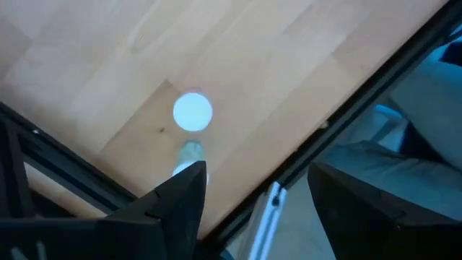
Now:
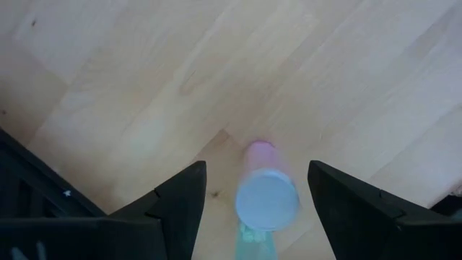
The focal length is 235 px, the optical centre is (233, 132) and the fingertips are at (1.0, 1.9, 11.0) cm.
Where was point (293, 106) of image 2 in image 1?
[217, 62]
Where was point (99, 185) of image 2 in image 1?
[62, 125]
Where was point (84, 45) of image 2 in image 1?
[46, 6]
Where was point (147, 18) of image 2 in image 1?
out of view
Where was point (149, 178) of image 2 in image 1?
[107, 119]
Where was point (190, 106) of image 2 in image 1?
[141, 61]
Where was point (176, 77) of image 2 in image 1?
[129, 38]
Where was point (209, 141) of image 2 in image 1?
[156, 88]
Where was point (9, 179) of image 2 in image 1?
out of view
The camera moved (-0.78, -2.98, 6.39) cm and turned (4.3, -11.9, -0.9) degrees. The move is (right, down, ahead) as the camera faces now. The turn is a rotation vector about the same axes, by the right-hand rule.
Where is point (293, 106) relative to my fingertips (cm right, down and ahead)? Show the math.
Same point in image 1: (217, 62)
Lens distortion: small
Corrected for the turn = (217, 62) rotated by (-4.3, 11.9, 0.9) degrees = (267, 81)
Parallax in x = 267 − 293 = -26 px
Pixels from centre = 267 − 233 = 34 px
Depth = (focal length × move right − pixels from centre × move ahead) ÷ parallax = (235 × (-0.78) − 34 × 6.39) ÷ (-26) = (-183.3 − 217.26) ÷ (-26) = -400.56 ÷ (-26) = 15.4 cm
Right of the camera = (x − centre x) × depth ÷ focal length = (293 − 233) × 15.4 ÷ 235 = 3.9 cm
Down from the camera = (y − centre y) × depth ÷ focal length = (106 − 132) × 15.4 ÷ 235 = -1.7 cm
Offset = (right, down, depth) − fingertips = (3.9, -1.7, 15.4) − (1.0, 1.9, 11.0) = (2.9, -3.6, 4.4) cm
Is that point where the fingertips would close? no
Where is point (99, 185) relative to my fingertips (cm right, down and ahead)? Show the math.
Same point in image 1: (62, 125)
Lens distortion: small
Corrected for the turn = (62, 125) rotated by (-4.3, 11.9, 0.9) degrees = (128, 140)
Parallax in y = 140 − 185 = -45 px
Pixels from centre = 140 − 132 = 8 px
Depth = (focal length × move down − pixels from centre × move ahead) ÷ parallax = (235 × (-2.98) − 8 × 6.39) ÷ (-45) = (-700.3 − 51.12) ÷ (-45) = -751.42 ÷ (-45) = 16.7 cm
Right of the camera ≈ -9.6 cm
Down from the camera ≈ 3.9 cm
Offset = (right, down, depth) − fingertips = (-9.6, 3.9, 16.7) − (1.0, 1.9, 11.0) = (-10.6, 2.0, 5.7) cm
Is that point where the fingertips would close? no
